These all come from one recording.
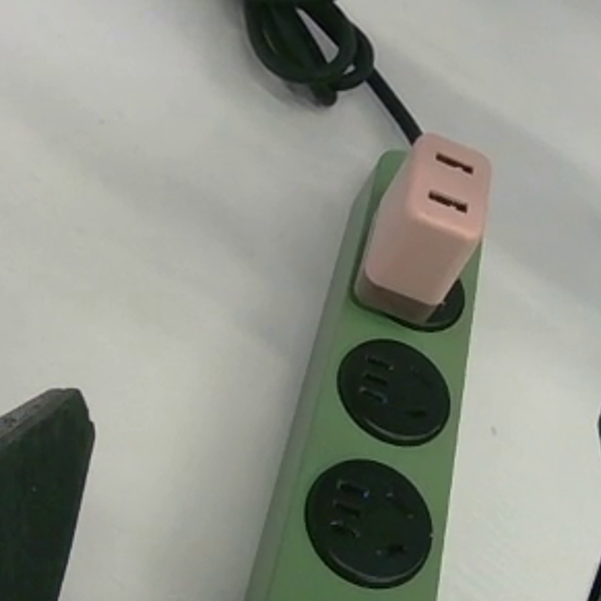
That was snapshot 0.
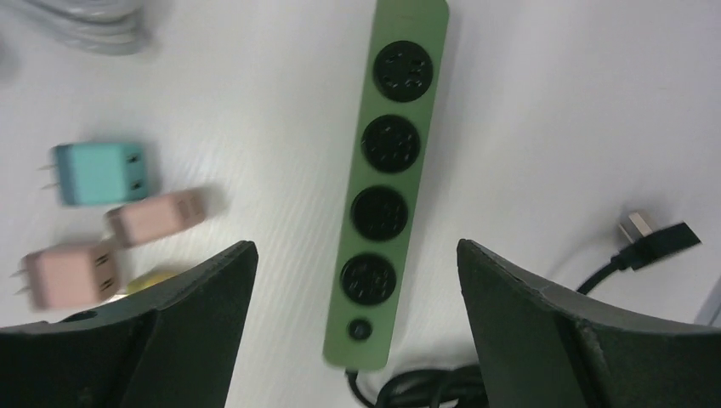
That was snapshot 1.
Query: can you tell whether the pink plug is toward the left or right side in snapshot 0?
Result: right
